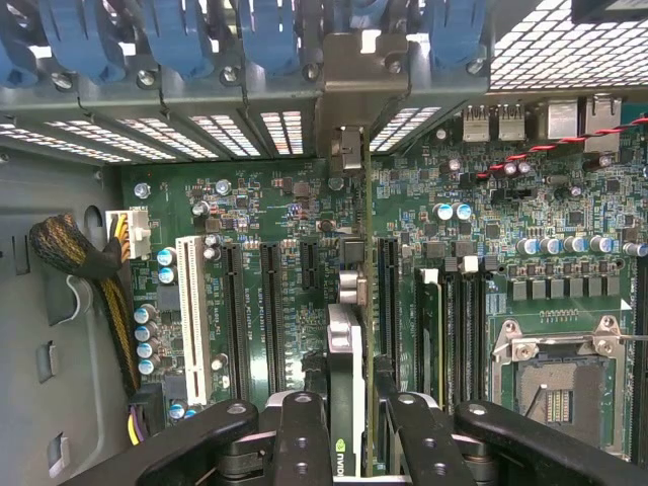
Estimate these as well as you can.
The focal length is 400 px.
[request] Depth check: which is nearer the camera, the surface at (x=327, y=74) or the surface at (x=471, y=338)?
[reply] surface at (x=327, y=74)
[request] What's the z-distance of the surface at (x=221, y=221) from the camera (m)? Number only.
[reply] 0.208
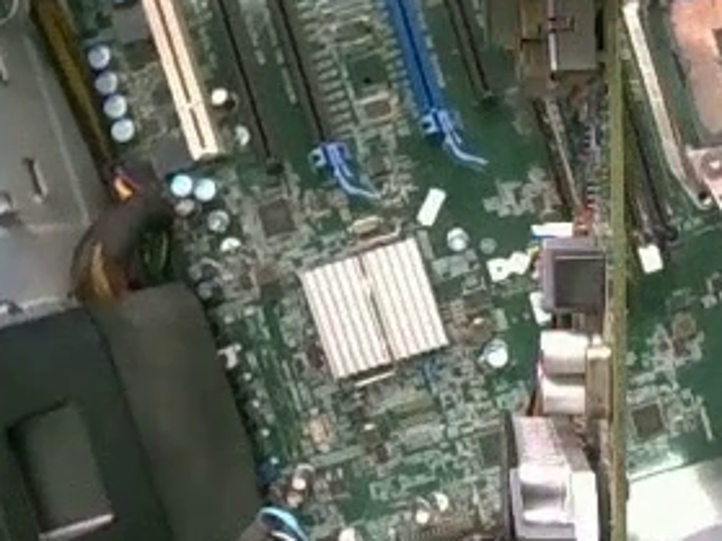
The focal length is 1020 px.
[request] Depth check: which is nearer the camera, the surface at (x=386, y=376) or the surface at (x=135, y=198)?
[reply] surface at (x=135, y=198)
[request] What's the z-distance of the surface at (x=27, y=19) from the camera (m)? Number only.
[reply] 0.363
